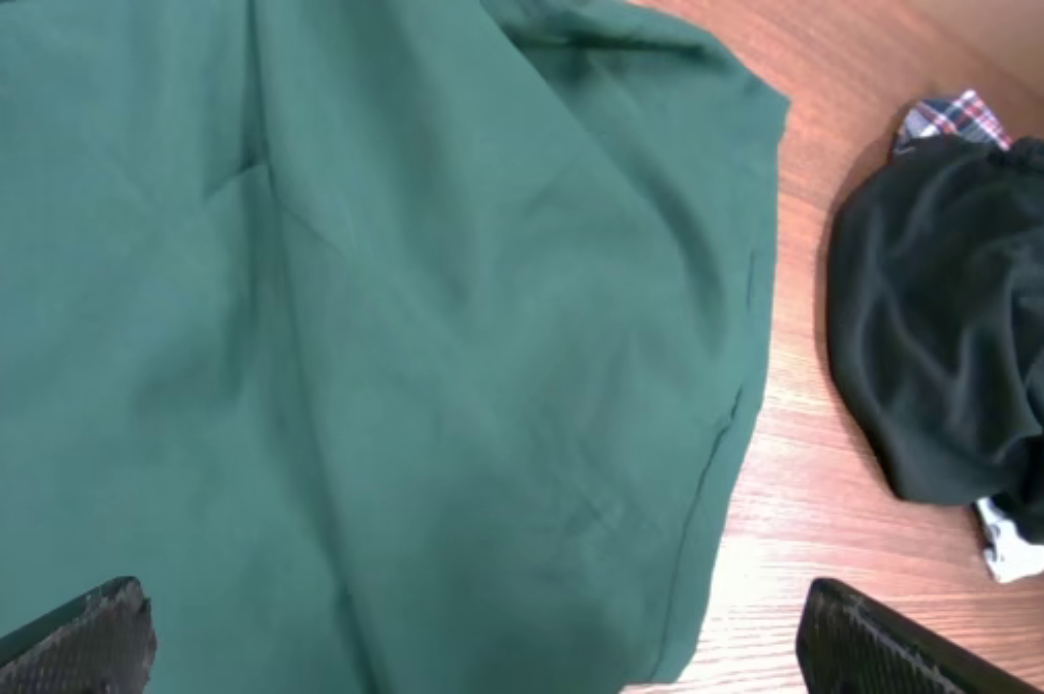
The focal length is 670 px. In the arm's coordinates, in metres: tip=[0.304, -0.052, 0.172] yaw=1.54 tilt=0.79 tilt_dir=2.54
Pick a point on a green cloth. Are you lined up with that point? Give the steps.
Green cloth: at (306, 265)
Spot straight below the gripper: (251, 538)
Error right in the image ≈ 0.011 m
Error up in the image ≈ 0.101 m
Image right, in the arm's axes = (cos(yaw), sin(yaw)) = (cos(1.54), sin(1.54)) = (0.031, 1.000)
Image up, in the arm's axes = (-sin(yaw), cos(yaw)) = (-1.000, 0.031)
Move = error right * image right + error up * image up = 0.011 * (0.031, 1.000) + 0.101 * (-1.000, 0.031) = (-0.101, 0.014) m
Goal = tip + move = (0.304, -0.052) + (-0.101, 0.014) = (0.203, -0.038) m
Distance to move = sqrt((-0.101)^2 + 0.014^2) = 0.102 m
Lined up (within 0.02 m)? 0.102 >= 0.02, so no
